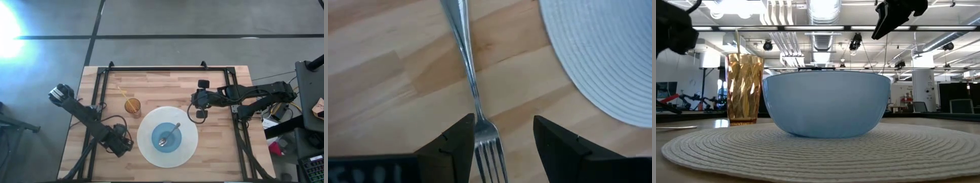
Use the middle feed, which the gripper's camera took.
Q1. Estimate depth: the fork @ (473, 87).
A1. 14.8 cm

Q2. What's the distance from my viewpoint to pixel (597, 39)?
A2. 15.2 cm

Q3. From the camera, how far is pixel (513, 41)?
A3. 14.4 cm

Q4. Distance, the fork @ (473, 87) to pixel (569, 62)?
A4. 9.4 cm

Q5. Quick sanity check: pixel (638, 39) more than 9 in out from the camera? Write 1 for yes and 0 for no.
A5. 0

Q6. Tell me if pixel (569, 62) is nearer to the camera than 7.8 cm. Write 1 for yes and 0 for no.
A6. 0

